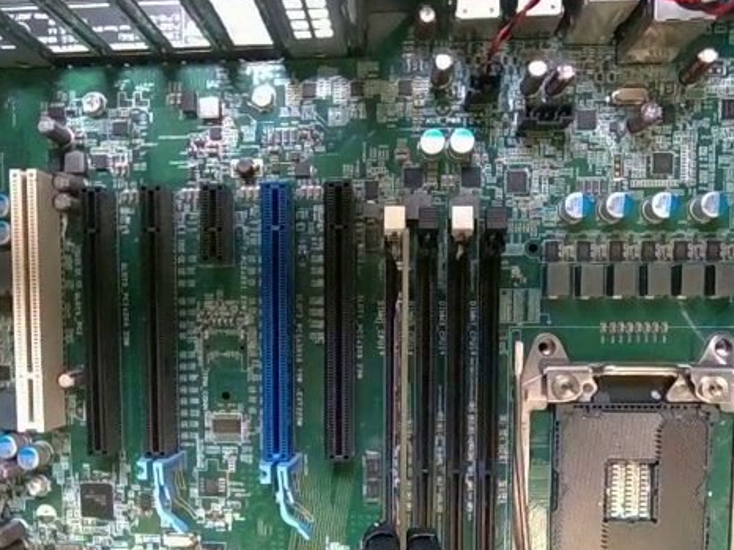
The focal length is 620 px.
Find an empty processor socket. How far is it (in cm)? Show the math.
Position in the image: (633, 478)
Opposite edges: (556, 487), (704, 491)
Size in pixels = sqrt((704 - 556)**2 + (491 - 487)**2) = 148 px
Physical size ~ 4.8 cm
Distance from the camera = focal length * physical size / size in pixels = 620 * 4.8 / 148 = 20.1 cm
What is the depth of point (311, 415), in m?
0.21
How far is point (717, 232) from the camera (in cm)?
19.7
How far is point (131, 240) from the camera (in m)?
0.21
